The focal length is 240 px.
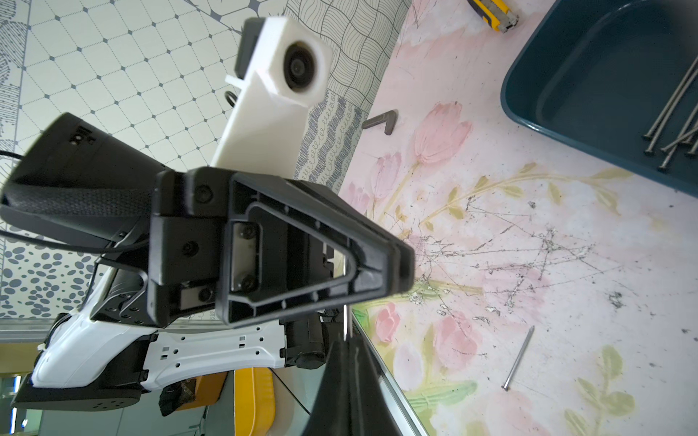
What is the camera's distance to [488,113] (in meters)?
0.361

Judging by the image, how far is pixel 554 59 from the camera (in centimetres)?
28.2

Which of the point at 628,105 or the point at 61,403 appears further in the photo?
the point at 61,403

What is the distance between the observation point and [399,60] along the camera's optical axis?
22.28 inches

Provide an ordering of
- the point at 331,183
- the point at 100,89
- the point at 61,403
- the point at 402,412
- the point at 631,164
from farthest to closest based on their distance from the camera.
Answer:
the point at 331,183 → the point at 100,89 → the point at 402,412 → the point at 61,403 → the point at 631,164

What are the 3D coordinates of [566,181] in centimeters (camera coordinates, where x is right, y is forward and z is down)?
(24.5, 27.0, -3.2)

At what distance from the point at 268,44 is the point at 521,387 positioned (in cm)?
37.2

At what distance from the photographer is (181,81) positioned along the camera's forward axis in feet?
1.574

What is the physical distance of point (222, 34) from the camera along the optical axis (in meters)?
0.482

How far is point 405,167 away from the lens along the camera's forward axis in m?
0.481

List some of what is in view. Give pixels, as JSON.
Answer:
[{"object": "nail", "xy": [346, 319]}]

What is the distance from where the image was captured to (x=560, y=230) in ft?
0.873

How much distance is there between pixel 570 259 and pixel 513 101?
0.173 meters

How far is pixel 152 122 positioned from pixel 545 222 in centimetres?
66.7

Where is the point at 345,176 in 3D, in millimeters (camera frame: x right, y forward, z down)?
(0, 659, -93)

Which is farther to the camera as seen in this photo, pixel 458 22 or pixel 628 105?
pixel 458 22

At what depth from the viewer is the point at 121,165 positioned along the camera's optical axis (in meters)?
0.142

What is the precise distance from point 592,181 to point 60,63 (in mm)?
771
